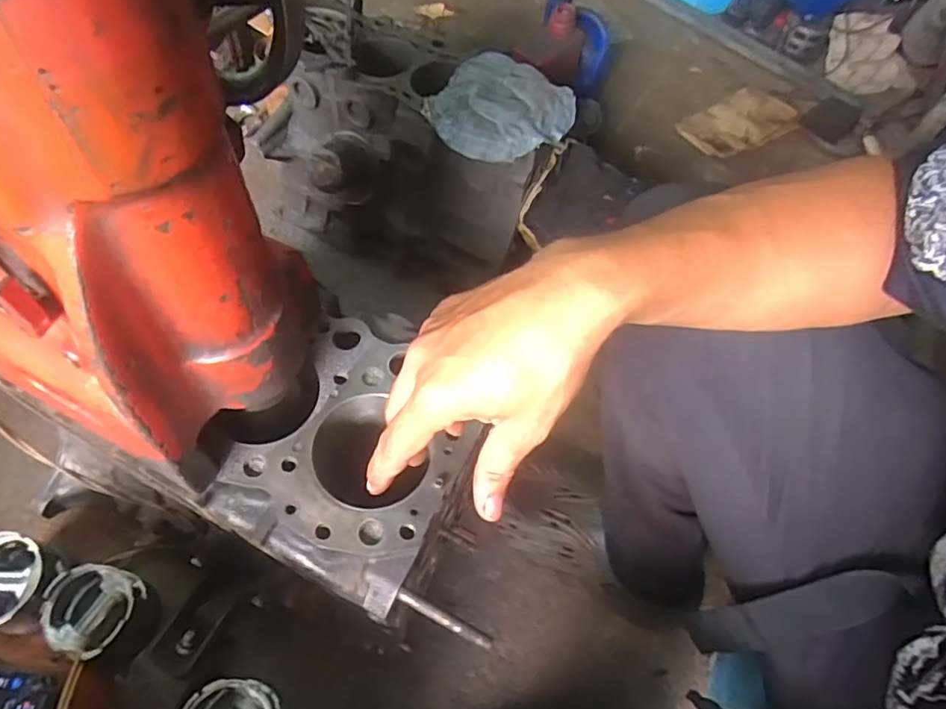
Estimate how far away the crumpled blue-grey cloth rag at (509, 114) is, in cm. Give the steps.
Edges: (425, 107), (576, 107)
True span ≈ 19.0 cm
Span in pixels = 576 − 425 = 151 px
Focal length ≈ 590 px
Distance = focal length × true span / span in pixels = 590 × 19.0 / 151 = 74.2 cm
